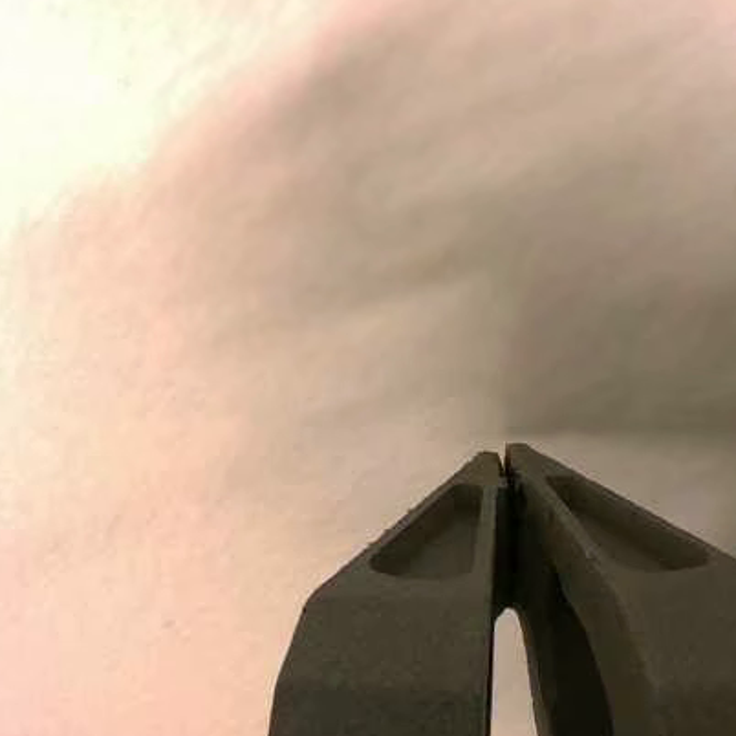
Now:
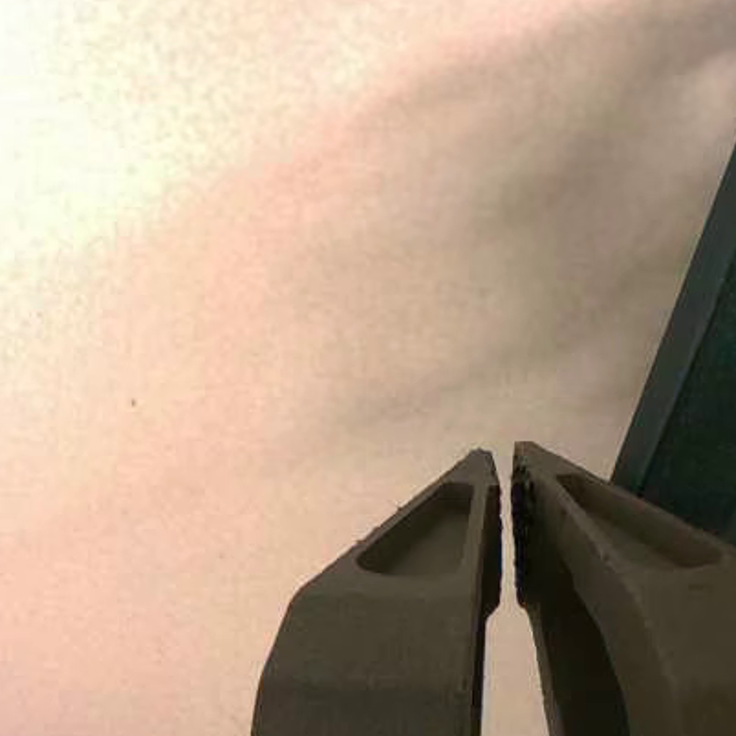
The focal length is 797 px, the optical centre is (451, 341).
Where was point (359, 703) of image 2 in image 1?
on the gripper
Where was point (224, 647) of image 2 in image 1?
out of view
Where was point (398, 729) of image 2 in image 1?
on the gripper
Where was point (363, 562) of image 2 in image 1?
on the gripper
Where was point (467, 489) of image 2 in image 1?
on the gripper
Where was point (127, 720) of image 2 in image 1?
out of view
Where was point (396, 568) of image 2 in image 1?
on the gripper
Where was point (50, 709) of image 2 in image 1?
out of view
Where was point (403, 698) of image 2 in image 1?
on the gripper
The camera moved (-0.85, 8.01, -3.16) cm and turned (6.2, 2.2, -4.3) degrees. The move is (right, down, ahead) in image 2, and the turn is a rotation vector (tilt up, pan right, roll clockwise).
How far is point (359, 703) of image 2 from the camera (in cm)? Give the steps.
In image 1: it moves with the camera, so can't triangulate
Depth by eye ~ 6.9 cm
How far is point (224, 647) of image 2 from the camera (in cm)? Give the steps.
In image 1: out of view, so can't triangulate
Depth by eye ~ 27.4 cm
